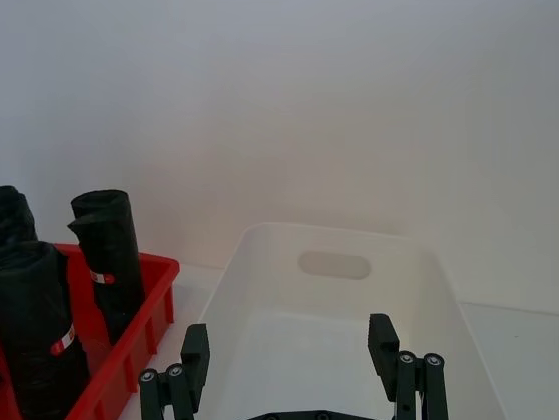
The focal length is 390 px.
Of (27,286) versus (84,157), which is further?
(84,157)

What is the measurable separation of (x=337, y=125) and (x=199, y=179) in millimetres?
180

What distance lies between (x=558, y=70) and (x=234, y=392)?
1.383 feet

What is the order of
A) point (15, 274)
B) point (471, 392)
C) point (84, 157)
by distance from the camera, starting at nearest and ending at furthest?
point (15, 274)
point (471, 392)
point (84, 157)

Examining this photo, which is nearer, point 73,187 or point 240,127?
point 240,127

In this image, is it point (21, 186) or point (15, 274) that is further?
point (21, 186)

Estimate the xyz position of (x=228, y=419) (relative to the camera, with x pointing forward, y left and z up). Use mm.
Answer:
(332, 43, -178)

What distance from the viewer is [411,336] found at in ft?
1.333

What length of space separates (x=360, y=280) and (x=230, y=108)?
9.35 inches

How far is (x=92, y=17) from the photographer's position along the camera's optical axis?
0.414 meters

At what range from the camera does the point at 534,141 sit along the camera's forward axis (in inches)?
15.54

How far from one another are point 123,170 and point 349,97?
293mm

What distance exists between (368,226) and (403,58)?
7.62 inches

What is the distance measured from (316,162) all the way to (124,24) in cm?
25.3

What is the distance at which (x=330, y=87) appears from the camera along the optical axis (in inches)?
15.96

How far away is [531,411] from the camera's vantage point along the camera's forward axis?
0.360 m

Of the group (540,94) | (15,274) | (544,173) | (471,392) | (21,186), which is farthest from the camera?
(21,186)

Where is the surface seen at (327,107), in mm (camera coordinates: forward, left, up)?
(416, -51, 109)

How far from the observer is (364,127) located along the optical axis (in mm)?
419

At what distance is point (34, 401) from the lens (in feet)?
0.951

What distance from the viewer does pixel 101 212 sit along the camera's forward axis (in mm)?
327

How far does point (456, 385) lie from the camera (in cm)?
29.0

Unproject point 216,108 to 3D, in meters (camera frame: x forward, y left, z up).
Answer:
(0.437, 0.070, 0.114)
